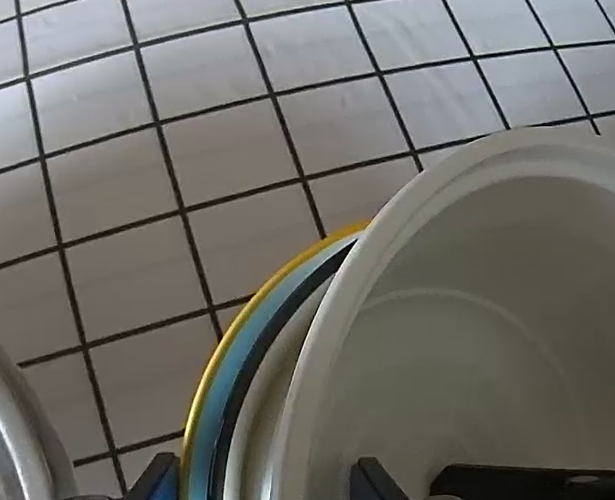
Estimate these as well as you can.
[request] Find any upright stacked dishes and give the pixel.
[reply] (x=522, y=370)
